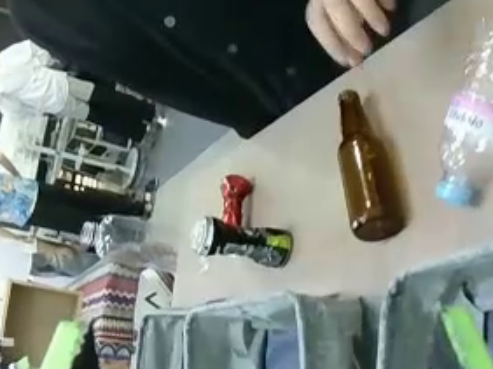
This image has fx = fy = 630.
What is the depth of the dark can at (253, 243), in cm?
85.0
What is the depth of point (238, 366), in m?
0.826
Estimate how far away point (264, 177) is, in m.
0.983
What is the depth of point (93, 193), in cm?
414.7
